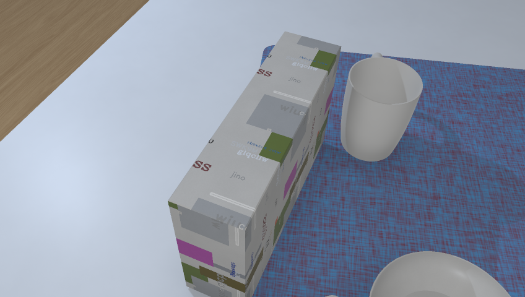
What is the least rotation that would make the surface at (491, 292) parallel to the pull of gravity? 32°
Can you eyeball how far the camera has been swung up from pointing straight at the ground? 42°
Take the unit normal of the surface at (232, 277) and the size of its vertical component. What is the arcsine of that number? 0°
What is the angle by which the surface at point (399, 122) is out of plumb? 2°
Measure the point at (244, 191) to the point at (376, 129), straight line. 196 mm
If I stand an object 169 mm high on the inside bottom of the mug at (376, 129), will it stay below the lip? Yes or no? no
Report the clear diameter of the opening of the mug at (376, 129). 69 mm
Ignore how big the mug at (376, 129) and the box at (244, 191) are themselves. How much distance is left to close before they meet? 14 mm
